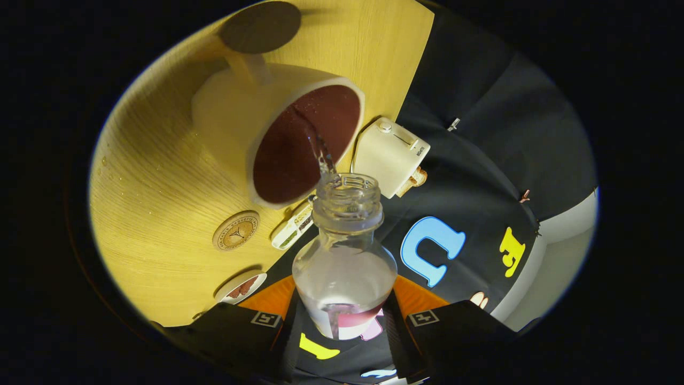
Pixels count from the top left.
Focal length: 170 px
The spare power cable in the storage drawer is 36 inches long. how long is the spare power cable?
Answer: The spare power cable is 36 inches long.
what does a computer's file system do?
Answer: It organizes how files are stored and found on a drive.
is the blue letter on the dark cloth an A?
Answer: No, the blue letter is a U.
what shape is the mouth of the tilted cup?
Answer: round
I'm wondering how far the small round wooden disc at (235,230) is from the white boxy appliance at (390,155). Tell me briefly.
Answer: 36.1 cm or so.
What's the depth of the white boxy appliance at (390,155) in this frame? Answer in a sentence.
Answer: That's 38.8 cm.
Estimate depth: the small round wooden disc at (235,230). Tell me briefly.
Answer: 22.8 cm or so.
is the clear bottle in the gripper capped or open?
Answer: The bottle is open, with no cap on it.
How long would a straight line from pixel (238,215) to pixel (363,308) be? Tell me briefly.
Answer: Straight line: 21.6 cm.
